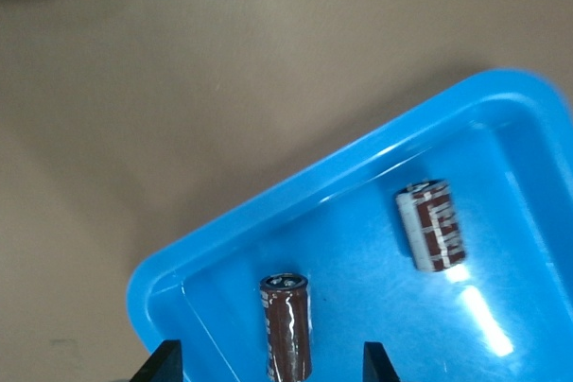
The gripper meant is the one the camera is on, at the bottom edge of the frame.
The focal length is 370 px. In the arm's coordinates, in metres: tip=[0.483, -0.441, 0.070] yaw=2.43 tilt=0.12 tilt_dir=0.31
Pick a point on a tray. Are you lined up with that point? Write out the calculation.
Tray: pixel (496, 328)
Going straight down, the gripper lands at: (282, 319)
Error right in the image ≈ 0.135 m
Error up in the image ≈ -0.017 m
Image right, in the arm's axes = (cos(yaw), sin(yaw)) = (cos(2.43), sin(2.43)) = (-0.757, 0.653)
Image up, in the arm's axes = (-sin(yaw), cos(yaw)) = (-0.653, -0.757)
Move = error right · image right + error up · image up = 0.135 · (-0.757, 0.653) + (-0.017) · (-0.653, -0.757) = (-0.091, 0.101) m
Target = tip + move = (0.483, -0.441) + (-0.091, 0.101) = (0.392, -0.340) m
Distance to move = √((-0.091)² + 0.101²) = 0.136 m
Lined up (within 0.02 m)? 0.136 ≥ 0.02, so no
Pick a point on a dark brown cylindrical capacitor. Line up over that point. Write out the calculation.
Dark brown cylindrical capacitor: pixel (285, 295)
Going straight down, the gripper lands at: (282, 319)
Error right in the image ≈ 0.001 m
Error up in the image ≈ 0.016 m
Image right, in the arm's axes = (cos(yaw), sin(yaw)) = (cos(2.43), sin(2.43)) = (-0.757, 0.653)
Image up, in the arm's axes = (-sin(yaw), cos(yaw)) = (-0.653, -0.757)
Move = error right · image right + error up · image up = 0.001 · (-0.757, 0.653) + 0.016 · (-0.653, -0.757) = (-0.011, -0.011) m
Target = tip + move = (0.483, -0.441) + (-0.011, -0.011) = (0.472, -0.452) m
Distance to move = √((-0.011)² + (-0.011)²) = 0.016 m
Already lined up (within 0.02 m)? 0.016 < 0.02, so yes
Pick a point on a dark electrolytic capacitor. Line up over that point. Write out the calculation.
Dark electrolytic capacitor: pixel (425, 205)
Going straight down, the gripper lands at: (282, 319)
Error right in the image ≈ 0.077 m
Error up in the image ≈ 0.067 m
Image right, in the arm's axes = (cos(yaw), sin(yaw)) = (cos(2.43), sin(2.43)) = (-0.757, 0.653)
Image up, in the arm's axes = (-sin(yaw), cos(yaw)) = (-0.653, -0.757)
Move = error right · image right + error up · image up = 0.077 · (-0.757, 0.653) + 0.067 · (-0.653, -0.757) = (-0.102, 0.000) m
Target = tip + move = (0.483, -0.441) + (-0.102, 0.000) = (0.381, -0.441) m
Distance to move = √((-0.102)² + 0.000²) = 0.102 m
Already lined up (within 0.02 m)? 0.102 ≥ 0.02, so no
